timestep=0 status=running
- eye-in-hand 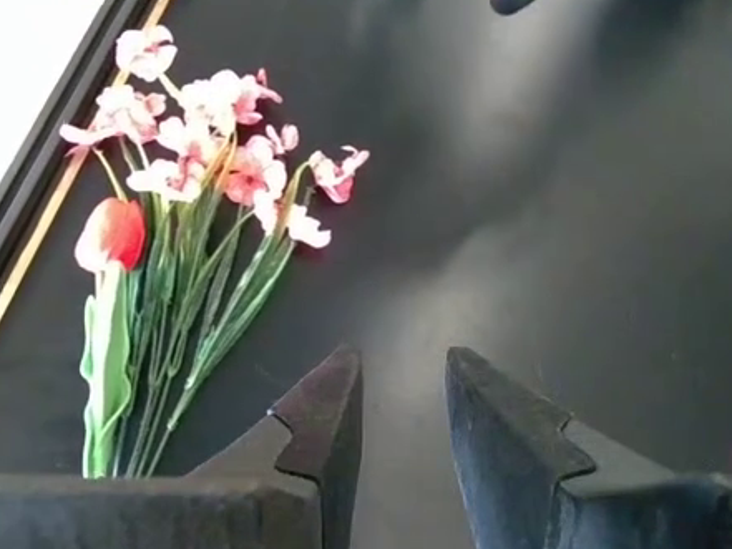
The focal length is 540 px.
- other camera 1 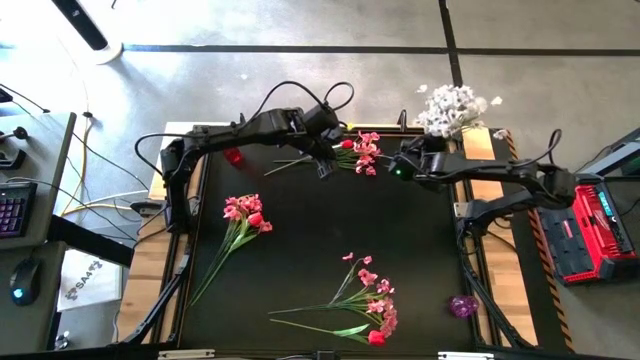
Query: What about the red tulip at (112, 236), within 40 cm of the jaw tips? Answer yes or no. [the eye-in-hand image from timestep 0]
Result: Yes.
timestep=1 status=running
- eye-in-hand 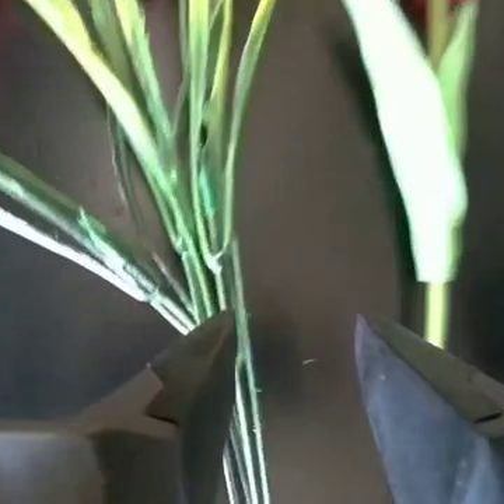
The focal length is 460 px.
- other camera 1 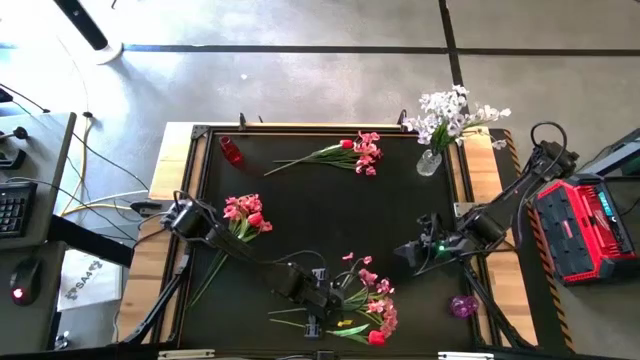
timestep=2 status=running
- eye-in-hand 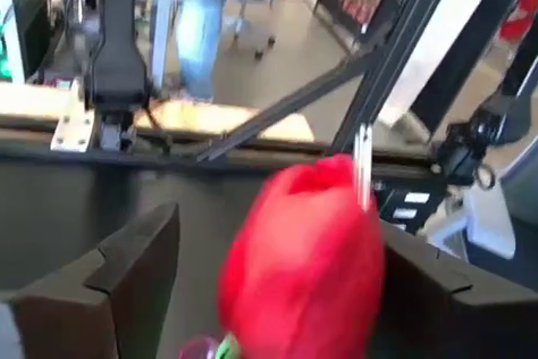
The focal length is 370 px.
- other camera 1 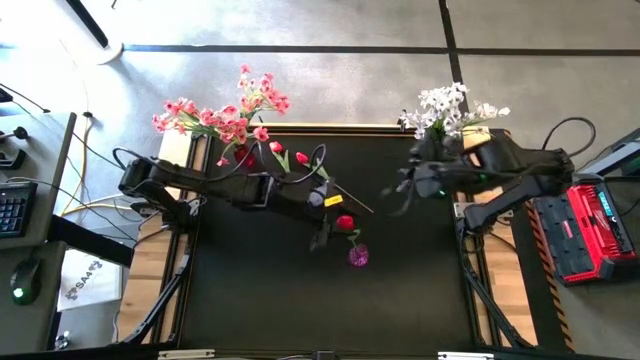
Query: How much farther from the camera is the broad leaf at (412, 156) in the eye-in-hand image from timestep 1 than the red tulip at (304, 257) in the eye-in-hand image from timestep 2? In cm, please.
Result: 8.3 cm.
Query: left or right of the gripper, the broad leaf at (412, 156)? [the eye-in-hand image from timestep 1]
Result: Right.
